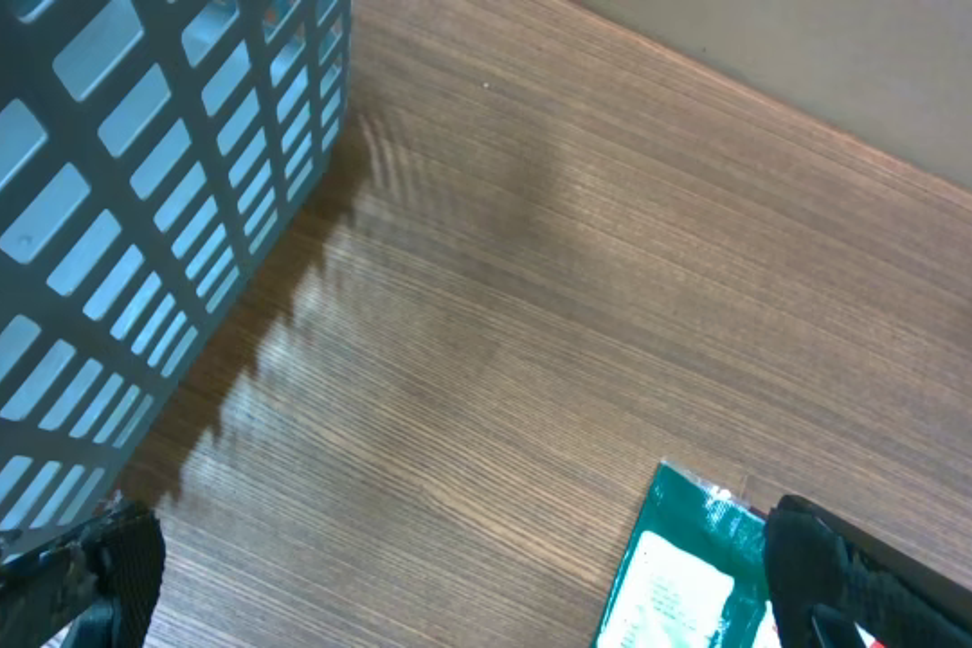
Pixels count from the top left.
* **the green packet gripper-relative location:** right: 11 centimetres; down: 19 centimetres; forward: 14 centimetres
